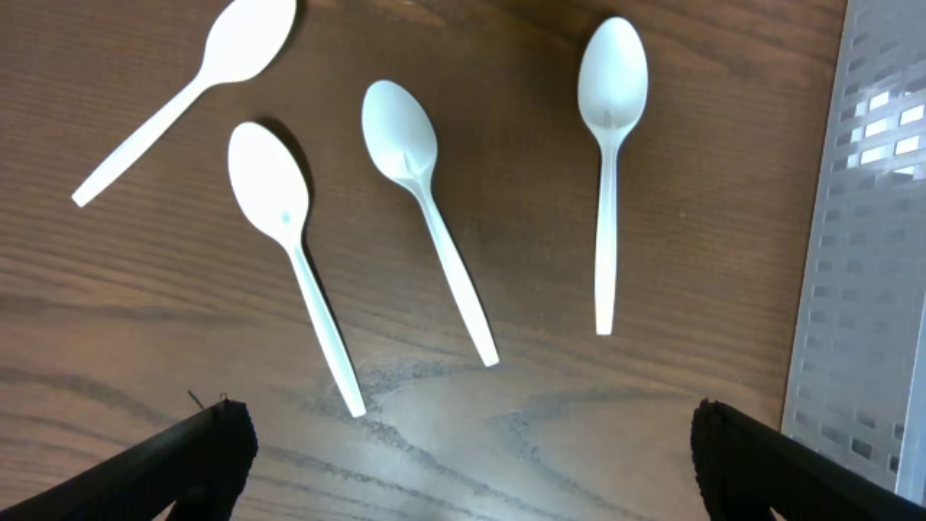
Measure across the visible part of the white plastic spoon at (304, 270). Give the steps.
Actual span: about 17.0 cm
Opposite edges: (242, 123), (365, 411)
Apparent span = sqrt((365 - 242)^2 + (411 - 123)^2) = 313 px
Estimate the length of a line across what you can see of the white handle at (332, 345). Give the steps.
Actual span: about 10.0 cm
Opposite edges: (296, 248), (359, 416)
Apparent span = sqrt((359 - 296)^2 + (416 - 248)^2) = 179 px
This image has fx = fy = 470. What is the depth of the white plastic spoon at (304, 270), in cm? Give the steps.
Distance from the camera = focal length * actual span / apparent span = 470 * 17.0 / 313 = 25.5 cm
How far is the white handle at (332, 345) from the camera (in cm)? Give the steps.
Distance from the camera = focal length * actual span / apparent span = 470 * 10.0 / 179 = 26.3 cm
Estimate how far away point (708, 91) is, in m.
0.26
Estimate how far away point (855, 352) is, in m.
0.22
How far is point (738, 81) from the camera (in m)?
0.26
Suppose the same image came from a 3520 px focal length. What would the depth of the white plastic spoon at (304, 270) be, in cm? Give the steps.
Distance from the camera = focal length * actual span / apparent span = 3520 * 17.0 / 313 = 191.2 cm
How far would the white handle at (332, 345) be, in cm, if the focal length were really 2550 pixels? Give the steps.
Distance from the camera = focal length * actual span / apparent span = 2550 * 10.0 / 179 = 142.5 cm
